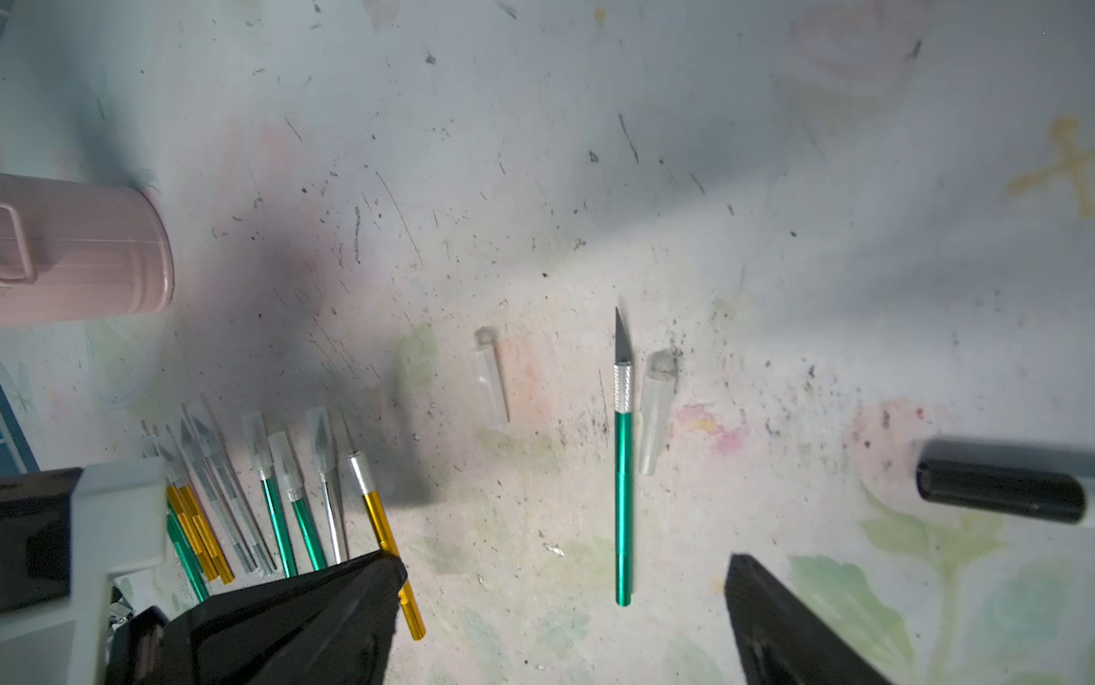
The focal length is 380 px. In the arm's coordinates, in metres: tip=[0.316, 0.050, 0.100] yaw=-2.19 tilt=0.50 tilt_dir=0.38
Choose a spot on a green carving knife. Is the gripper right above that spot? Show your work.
Green carving knife: at (622, 475)
Where the gripper would land: (635, 438)
Error right in the image ≈ -0.005 m
Error up in the image ≈ -0.018 m
Image right, in the arm's axes = (cos(yaw), sin(yaw)) = (cos(-2.19), sin(-2.19)) = (-0.580, -0.814)
Image up, in the arm's axes = (-sin(yaw), cos(yaw)) = (0.814, -0.580)
Move = error right · image right + error up · image up = -0.005 · (-0.580, -0.814) + (-0.018) · (0.814, -0.580) = (-0.012, 0.015) m
Target = tip + move = (0.316, 0.050) + (-0.012, 0.015) = (0.304, 0.065) m
Length of the move = √((-0.012)² + 0.015²) = 0.019 m
Lined up (within 0.02 m)? 0.019 < 0.02, so yes
